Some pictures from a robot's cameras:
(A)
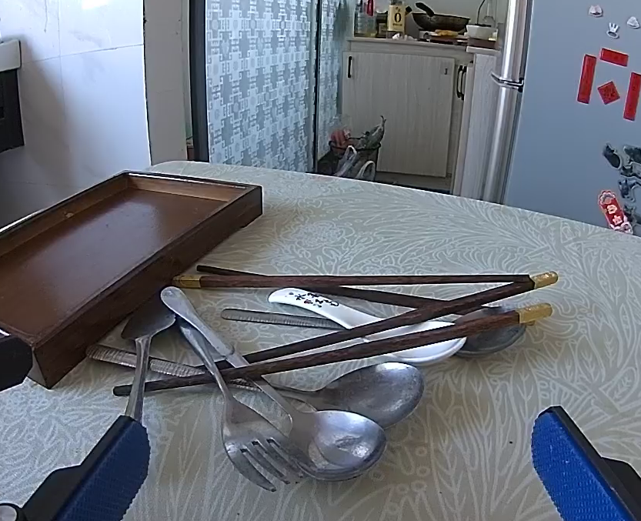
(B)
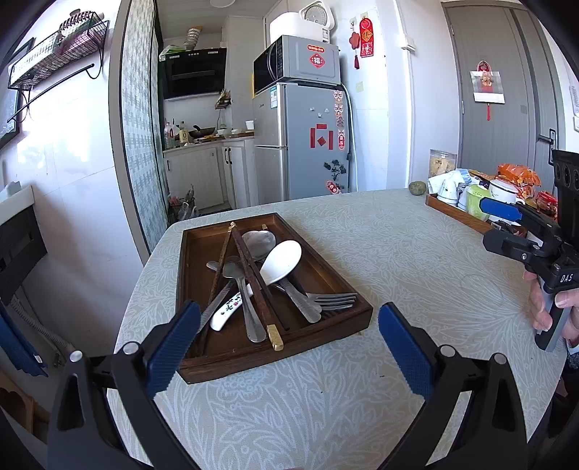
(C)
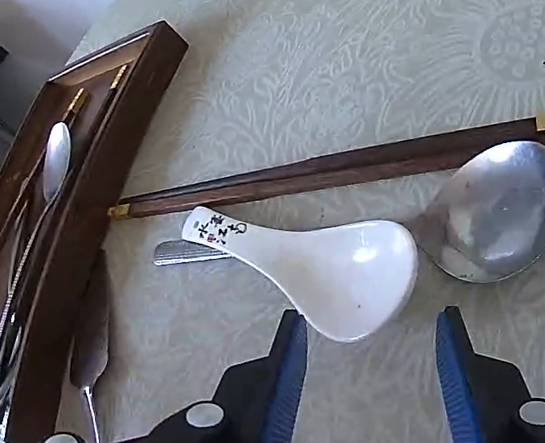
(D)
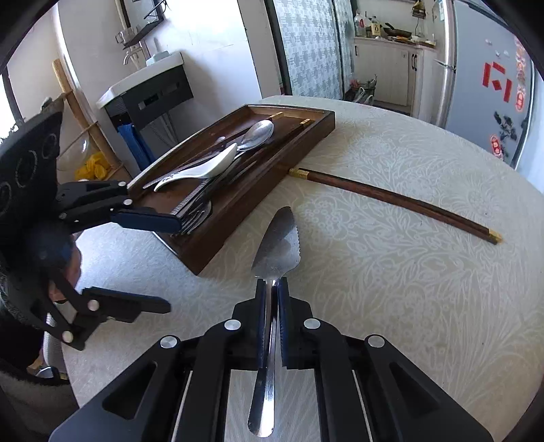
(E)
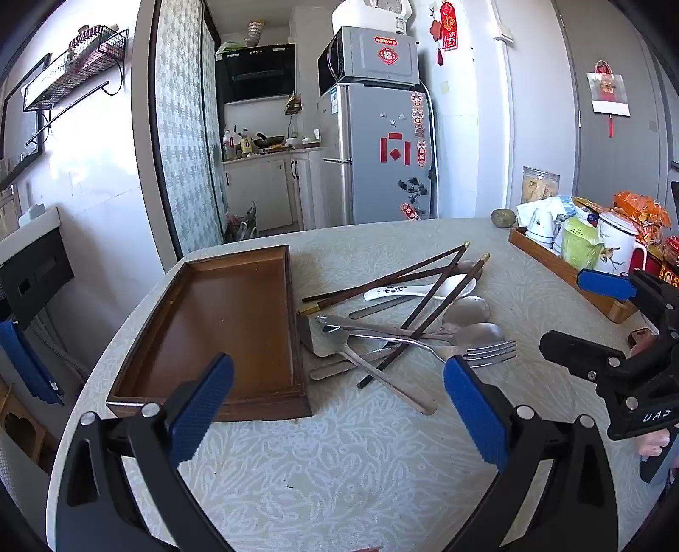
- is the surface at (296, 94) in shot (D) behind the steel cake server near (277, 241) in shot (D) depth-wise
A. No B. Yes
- B
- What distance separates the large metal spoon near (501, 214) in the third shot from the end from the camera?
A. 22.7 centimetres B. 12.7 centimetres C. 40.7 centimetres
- B
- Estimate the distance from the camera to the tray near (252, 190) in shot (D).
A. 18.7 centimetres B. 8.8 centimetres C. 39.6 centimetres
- A
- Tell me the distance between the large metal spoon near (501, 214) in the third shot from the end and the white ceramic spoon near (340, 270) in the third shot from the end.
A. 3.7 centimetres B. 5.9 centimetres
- B
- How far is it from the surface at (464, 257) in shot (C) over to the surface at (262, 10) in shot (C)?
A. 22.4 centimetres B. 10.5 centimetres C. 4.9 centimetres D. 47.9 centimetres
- A
